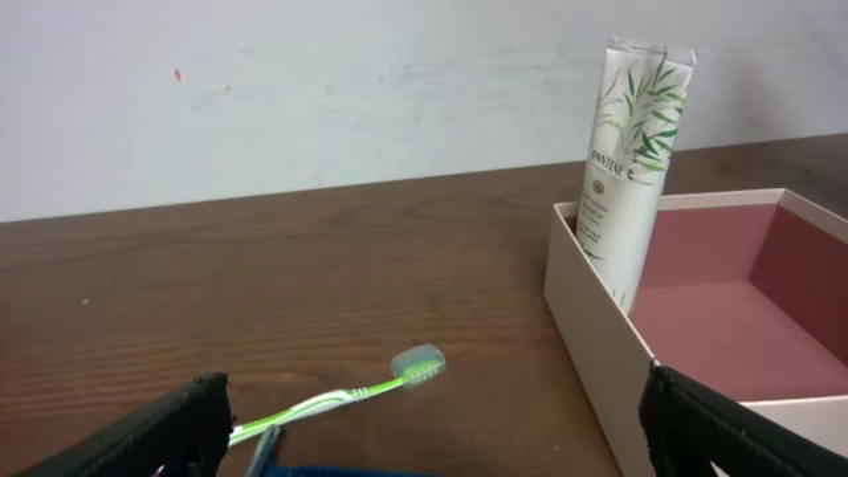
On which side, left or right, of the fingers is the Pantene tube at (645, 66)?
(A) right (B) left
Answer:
A
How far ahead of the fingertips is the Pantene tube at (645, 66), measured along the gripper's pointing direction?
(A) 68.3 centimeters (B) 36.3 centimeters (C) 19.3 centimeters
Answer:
C
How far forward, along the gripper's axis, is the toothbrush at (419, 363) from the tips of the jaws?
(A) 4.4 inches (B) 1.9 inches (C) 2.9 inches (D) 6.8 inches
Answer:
D
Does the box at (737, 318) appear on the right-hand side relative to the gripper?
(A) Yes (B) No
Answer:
A
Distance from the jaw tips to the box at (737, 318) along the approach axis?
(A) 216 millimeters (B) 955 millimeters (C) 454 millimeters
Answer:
A
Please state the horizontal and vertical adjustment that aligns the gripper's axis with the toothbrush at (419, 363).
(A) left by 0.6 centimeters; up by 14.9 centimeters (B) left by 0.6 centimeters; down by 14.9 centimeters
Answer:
B
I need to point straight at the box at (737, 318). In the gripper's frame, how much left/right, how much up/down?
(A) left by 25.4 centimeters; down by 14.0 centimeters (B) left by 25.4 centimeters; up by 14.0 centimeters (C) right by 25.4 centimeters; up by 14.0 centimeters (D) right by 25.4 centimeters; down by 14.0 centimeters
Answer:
D
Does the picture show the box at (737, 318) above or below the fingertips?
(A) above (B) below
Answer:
A
